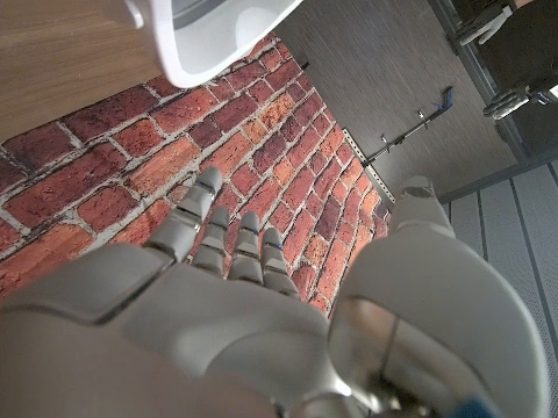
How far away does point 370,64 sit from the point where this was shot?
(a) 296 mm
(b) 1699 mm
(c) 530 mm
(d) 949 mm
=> b
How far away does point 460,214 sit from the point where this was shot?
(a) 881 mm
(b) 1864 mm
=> b
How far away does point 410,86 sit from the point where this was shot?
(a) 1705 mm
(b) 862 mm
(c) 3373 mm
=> a
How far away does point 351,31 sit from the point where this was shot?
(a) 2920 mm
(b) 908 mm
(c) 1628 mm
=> c
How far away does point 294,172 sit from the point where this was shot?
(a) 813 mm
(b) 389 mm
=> a
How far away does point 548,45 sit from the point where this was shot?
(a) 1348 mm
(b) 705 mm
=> a
